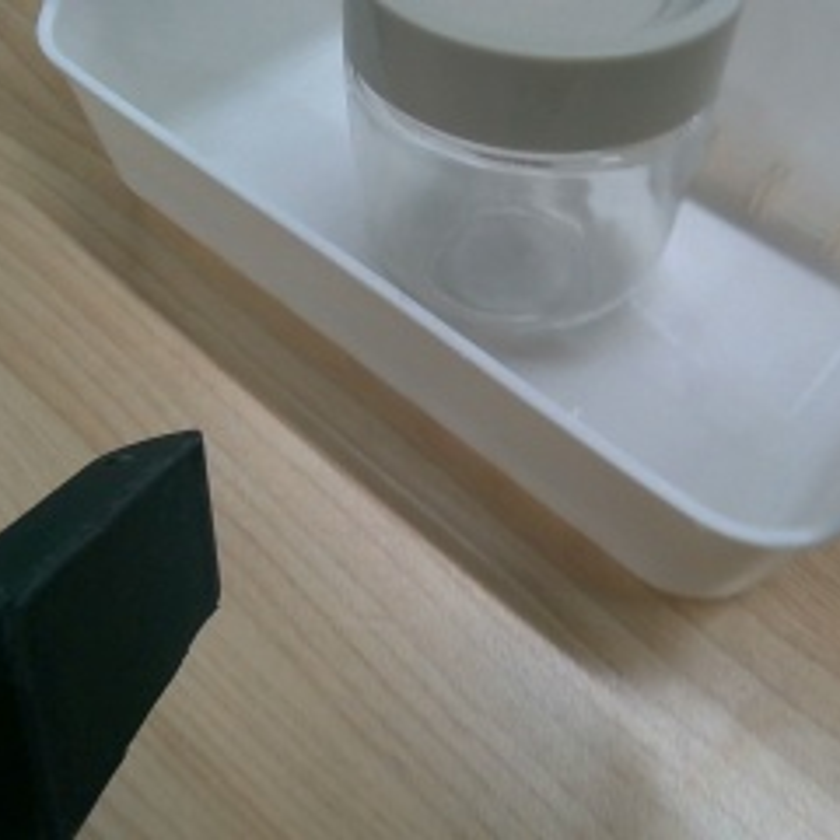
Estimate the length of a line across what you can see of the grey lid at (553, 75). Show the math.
Actual size ≈ 6.7 cm
Edges: (362, 75), (719, 75)
Size in the image = 719 − 362 = 357 px
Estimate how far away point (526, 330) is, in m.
0.19
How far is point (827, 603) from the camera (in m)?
0.17
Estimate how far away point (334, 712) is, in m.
0.15
